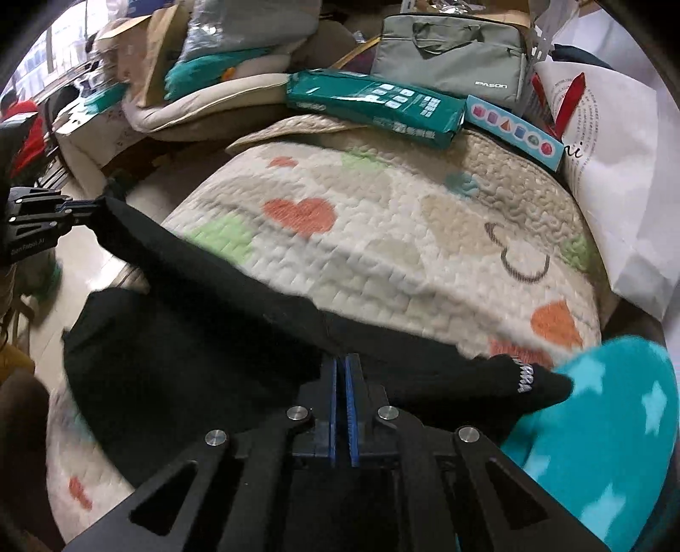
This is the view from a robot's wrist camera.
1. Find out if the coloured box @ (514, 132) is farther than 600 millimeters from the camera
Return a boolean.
False
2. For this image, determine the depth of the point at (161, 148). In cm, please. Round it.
Approximately 87 centimeters.
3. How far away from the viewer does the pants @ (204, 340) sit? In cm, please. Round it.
About 21 centimeters.
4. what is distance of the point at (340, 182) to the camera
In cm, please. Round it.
That's 35 centimeters.
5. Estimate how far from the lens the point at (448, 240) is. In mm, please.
Close to 307 millimeters.
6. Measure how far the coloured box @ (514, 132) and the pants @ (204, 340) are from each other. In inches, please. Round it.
They're about 22 inches apart.
